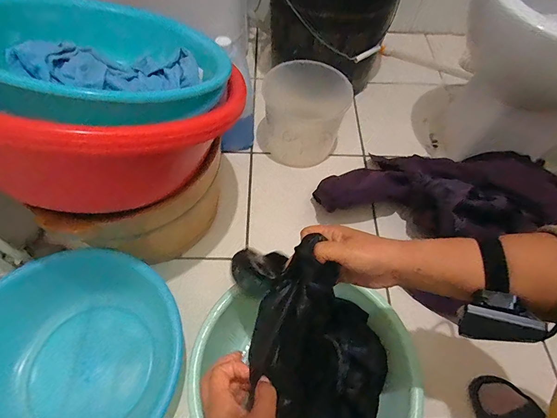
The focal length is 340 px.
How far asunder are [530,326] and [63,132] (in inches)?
19.26

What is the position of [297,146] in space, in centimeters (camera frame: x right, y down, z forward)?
(4.7, -15.5, 83.6)

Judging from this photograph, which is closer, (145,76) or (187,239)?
(145,76)

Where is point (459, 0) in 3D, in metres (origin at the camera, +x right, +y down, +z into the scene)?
(0.645, -0.744, 1.202)

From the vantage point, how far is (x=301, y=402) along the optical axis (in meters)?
0.528

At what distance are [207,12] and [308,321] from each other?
97.2cm

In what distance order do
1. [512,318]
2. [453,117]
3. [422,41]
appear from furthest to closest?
[422,41] → [453,117] → [512,318]

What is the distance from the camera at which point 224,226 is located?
0.814 m

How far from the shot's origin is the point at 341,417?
20.86 inches

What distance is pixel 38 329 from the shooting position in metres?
0.615

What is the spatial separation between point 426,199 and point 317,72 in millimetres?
404

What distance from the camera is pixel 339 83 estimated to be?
84.3 centimetres

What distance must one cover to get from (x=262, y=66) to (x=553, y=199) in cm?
88.8

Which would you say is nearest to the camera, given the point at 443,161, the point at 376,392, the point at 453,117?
the point at 376,392

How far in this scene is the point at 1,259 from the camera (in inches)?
25.40

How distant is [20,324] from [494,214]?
3.098 ft

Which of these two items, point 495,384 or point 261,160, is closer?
point 495,384

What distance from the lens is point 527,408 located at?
60.8 centimetres

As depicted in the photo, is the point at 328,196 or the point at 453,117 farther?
the point at 453,117

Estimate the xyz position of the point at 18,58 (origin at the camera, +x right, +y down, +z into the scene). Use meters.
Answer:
(-0.378, -0.219, 0.490)

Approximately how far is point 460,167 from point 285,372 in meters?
0.639

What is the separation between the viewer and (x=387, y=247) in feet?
1.258

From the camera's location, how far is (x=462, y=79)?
1.136 meters
